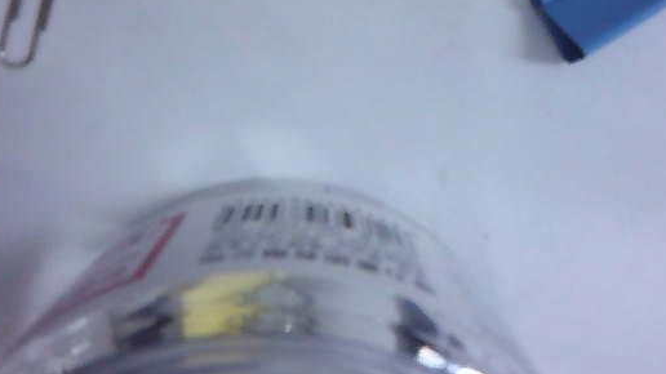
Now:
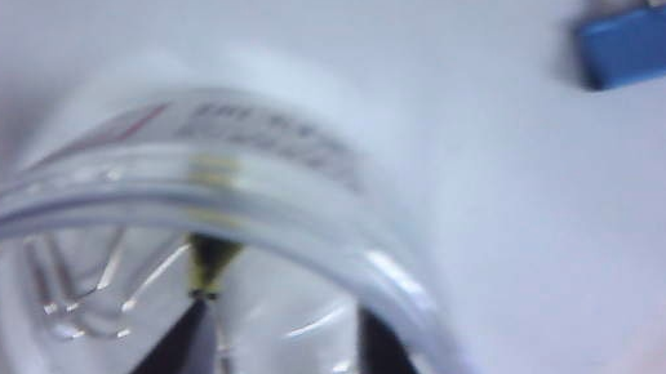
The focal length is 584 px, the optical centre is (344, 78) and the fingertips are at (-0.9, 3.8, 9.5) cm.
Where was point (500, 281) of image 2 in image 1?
[550, 303]
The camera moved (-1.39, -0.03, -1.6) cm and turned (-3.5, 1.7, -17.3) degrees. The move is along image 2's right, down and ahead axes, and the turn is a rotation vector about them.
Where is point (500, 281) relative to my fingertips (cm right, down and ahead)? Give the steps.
Same point in image 1: (550, 303)
Lens distortion: small
With the camera's turn undone = (550, 303) rotated by (3.5, -1.7, 17.3) degrees = (458, 308)
Shift in x = 458 - 500 = -42 px
Pixels from centre = 458 - 344 = 114 px
Depth = (focal length * move right - pixels from centre * move ahead) / shift = (584 * (-1.39) - 114 * (-1.6)) / (-42) = (-811.76 - (-182.4)) / (-42) = -629.36 / (-42) = 15.0 cm
Right of the camera = (x - centre x) * depth / focal length = (500 - 344) * 15.0 / 584 = 4.0 cm
Down from the camera = (y - centre y) * depth / focal length = (281 - 78) * 15.0 / 584 = 5.2 cm
From the fingertips = (right, down, depth) - fingertips = (4.0, 5.2, 15.0) - (-0.9, 3.8, 9.5) = (4.9, 1.4, 5.5) cm
If I closed now, would that point be between the fingertips? no
